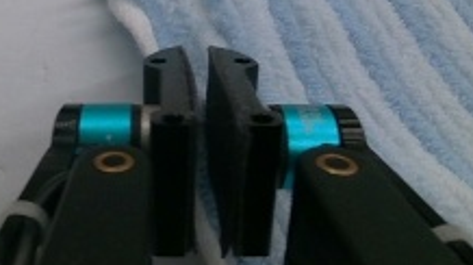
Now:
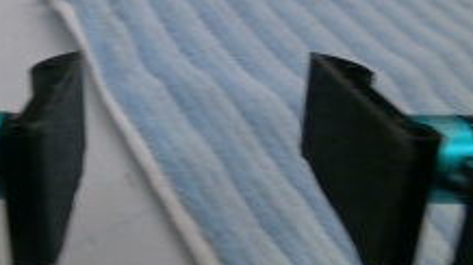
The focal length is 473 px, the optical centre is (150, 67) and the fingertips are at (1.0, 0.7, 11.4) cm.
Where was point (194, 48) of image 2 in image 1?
[333, 98]
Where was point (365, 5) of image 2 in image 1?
out of view
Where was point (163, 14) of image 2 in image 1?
[289, 29]
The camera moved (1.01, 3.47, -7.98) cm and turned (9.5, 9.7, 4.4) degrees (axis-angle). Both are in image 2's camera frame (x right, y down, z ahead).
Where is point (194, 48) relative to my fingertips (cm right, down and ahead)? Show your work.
In image 1: (333, 98)
Lens distortion: small
With the camera's turn undone = (333, 98) rotated by (-9.5, -9.7, -4.4) degrees = (253, 164)
Disparity in y = 164 − 48 = 116 px
Pixels from centre = 164 − 67 = 97 px
Depth = (focal length × move down − pixels from centre × move ahead) ÷ disparity = (473 × 3.47 − 97 × (-7.98)) ÷ 116 = (1641.31 − (-774.06)) ÷ 116 = 2415.37 ÷ 116 = 20.8 cm
Right of the camera = (x − centre x) × depth ÷ focal length = (194 − 150) × 20.8 ÷ 473 = 1.9 cm
Down from the camera = (y − centre y) × depth ÷ focal length = (48 − 67) × 20.8 ÷ 473 = -0.8 cm
From the fingertips = (right, down, depth) − fingertips = (1.9, -0.8, 20.8) − (1.0, 0.7, 11.4) = (0.9, -1.5, 9.4) cm
Would closing now pinch that exact spot? no
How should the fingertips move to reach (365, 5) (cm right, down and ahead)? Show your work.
In image 1: out of view, so can't triangulate
Depth ≈ 24.6 cm
Right of the camera = (x − centre x) × depth ÷ focal length = (365 − 150) × 24.6 ÷ 473 = 11.2 cm
Down from the camera = (y − centre y) × depth ÷ focal length = (5 − 67) × 24.6 ÷ 473 = -3.2 cm
From the fingertips = (right, down, depth) − fingertips = (11.2, -3.2, 24.6) − (1.0, 0.7, 11.4) = (10.2, -3.9, 13.2) cm
Would closing now pinch that exact spot? no
